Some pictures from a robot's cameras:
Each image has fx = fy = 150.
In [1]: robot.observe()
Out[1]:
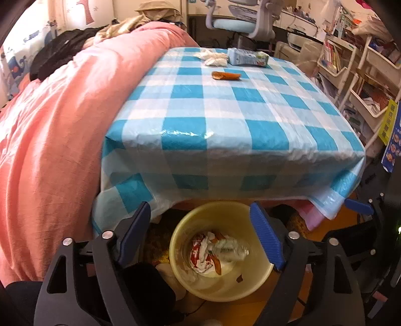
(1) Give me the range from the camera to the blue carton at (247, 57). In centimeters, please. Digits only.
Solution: 33.9
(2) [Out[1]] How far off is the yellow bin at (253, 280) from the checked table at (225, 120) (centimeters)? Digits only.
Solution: 32.1
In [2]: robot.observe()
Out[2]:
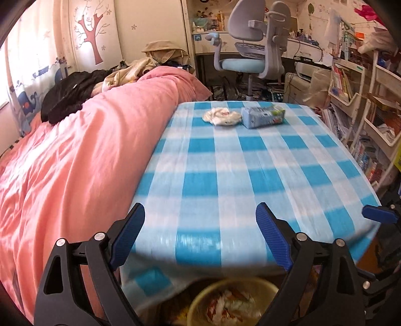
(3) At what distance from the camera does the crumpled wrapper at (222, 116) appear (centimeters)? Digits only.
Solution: 37.8
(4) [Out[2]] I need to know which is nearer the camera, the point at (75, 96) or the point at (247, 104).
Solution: point at (247, 104)
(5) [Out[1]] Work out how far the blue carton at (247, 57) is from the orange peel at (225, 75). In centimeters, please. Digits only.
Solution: 13.8
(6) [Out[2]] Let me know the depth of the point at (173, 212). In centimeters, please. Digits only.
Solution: 21.4
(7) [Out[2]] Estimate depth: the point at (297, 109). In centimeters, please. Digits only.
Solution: 44.6
